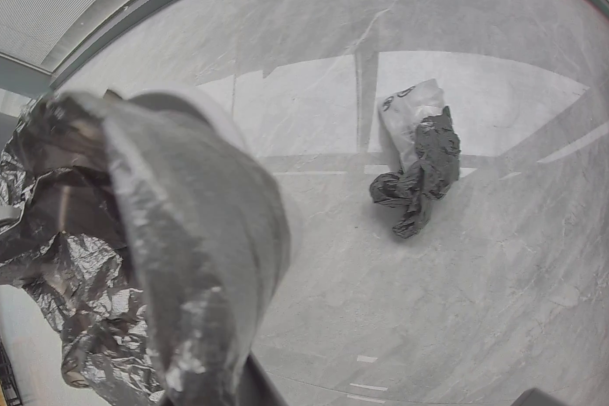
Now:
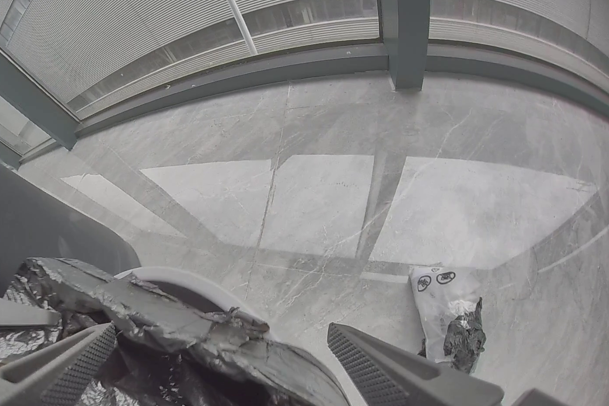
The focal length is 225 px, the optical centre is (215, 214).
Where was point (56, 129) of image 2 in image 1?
[31, 89]
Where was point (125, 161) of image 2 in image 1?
[103, 88]
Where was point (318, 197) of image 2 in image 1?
[280, 57]
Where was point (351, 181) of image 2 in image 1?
[310, 37]
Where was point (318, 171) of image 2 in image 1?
[278, 36]
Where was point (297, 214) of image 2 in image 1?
[263, 76]
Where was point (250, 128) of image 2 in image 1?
[210, 18]
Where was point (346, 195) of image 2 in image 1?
[306, 49]
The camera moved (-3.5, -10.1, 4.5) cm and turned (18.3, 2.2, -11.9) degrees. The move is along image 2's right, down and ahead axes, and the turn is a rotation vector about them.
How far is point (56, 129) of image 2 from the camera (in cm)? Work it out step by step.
In image 1: (31, 89)
Lens distortion: too large to triangulate
Estimated depth ~ 104.3 cm
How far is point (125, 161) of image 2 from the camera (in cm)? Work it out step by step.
In image 1: (103, 88)
Lens distortion: too large to triangulate
Estimated depth ~ 73.9 cm
